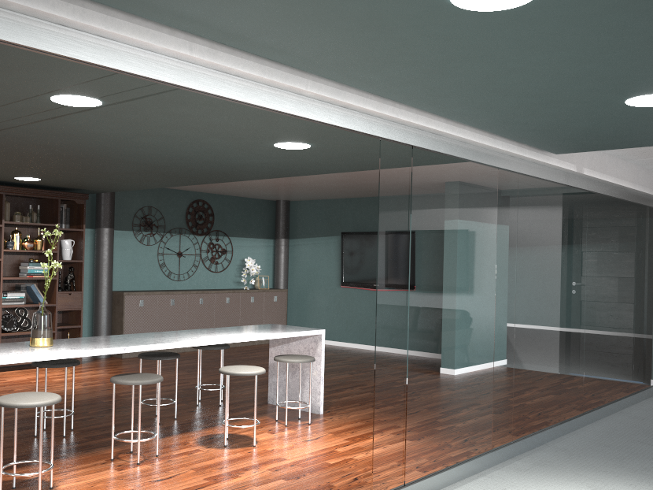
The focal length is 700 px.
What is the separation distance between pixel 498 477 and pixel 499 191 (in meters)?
1.75

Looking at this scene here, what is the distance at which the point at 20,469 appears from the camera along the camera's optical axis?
4040 mm

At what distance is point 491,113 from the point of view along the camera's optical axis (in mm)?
3573

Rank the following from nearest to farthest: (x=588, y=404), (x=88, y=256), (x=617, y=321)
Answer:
(x=588, y=404) → (x=617, y=321) → (x=88, y=256)

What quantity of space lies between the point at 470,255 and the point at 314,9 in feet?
7.71

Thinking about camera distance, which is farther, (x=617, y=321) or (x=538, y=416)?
(x=617, y=321)

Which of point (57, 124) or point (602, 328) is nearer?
point (57, 124)

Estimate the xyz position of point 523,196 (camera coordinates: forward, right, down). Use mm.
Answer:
(4733, 1327, -326)

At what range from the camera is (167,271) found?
961 centimetres

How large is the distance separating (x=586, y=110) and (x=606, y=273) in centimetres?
288

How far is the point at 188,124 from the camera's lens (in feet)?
13.3

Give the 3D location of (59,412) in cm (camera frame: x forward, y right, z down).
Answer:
(554, -214, 134)

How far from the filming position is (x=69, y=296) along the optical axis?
7.95 m

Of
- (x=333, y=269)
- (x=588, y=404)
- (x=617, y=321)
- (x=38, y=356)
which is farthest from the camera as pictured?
(x=333, y=269)

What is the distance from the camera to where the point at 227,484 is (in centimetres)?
388

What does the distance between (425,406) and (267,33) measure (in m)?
2.26

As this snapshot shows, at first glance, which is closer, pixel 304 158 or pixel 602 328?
pixel 304 158

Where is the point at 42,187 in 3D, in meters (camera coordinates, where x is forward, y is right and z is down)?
(8.01, -3.28, -0.66)

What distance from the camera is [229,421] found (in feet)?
17.6

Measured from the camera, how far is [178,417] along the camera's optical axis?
5.46 m

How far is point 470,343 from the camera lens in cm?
418

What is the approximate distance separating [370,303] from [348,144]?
575cm

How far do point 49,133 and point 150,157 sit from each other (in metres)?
1.07
